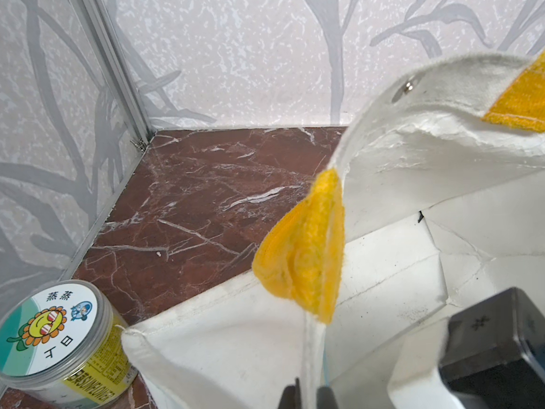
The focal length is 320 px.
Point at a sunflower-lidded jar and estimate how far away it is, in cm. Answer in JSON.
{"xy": [56, 354], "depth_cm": 24.0}
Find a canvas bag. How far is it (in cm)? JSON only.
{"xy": [530, 156], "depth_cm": 17.9}
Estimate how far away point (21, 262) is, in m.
0.39
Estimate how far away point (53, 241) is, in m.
0.44
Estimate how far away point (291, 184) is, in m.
0.50
